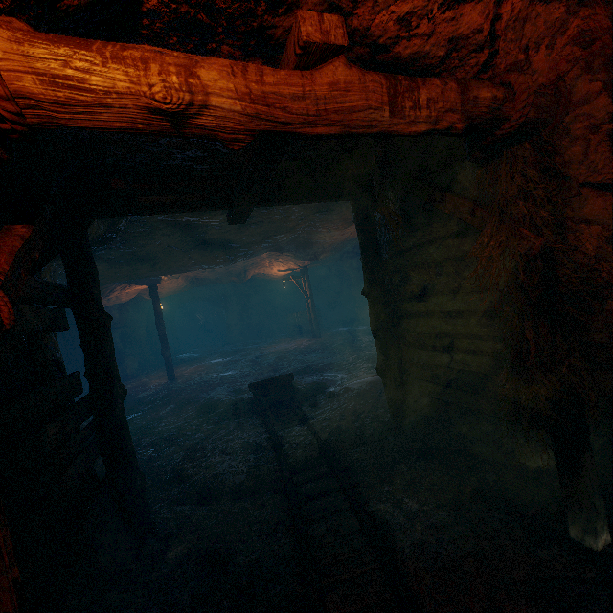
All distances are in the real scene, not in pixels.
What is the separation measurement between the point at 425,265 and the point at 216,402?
7.17 meters

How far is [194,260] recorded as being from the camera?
1053 cm

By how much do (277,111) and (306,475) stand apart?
4628 mm

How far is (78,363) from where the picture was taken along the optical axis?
654 inches

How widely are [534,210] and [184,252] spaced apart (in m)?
9.10

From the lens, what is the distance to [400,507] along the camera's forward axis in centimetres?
370

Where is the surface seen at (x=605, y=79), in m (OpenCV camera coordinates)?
(2.24, -1.70, 2.29)

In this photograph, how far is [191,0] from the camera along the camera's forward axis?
1.71 meters

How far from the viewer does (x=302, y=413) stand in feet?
22.6

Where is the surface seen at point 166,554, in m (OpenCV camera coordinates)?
(-1.66, 2.92, 3.62)

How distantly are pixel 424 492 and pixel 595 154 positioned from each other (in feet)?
12.9

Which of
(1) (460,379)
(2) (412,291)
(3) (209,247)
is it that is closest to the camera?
(1) (460,379)

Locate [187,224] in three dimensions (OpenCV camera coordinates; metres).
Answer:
(-2.94, -2.02, 7.55)

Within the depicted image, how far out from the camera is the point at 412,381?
5113 mm

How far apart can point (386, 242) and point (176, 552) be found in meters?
5.09

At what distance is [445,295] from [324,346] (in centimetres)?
1252

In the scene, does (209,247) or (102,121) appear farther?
(209,247)

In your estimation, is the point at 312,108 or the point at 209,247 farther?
the point at 209,247

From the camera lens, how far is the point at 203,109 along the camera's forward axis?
1533 mm

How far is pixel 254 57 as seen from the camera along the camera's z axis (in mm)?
2219

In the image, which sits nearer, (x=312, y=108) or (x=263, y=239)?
(x=312, y=108)

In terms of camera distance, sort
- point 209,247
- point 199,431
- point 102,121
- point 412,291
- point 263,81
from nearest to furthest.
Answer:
point 102,121
point 263,81
point 412,291
point 199,431
point 209,247

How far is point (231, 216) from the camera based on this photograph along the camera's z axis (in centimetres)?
444
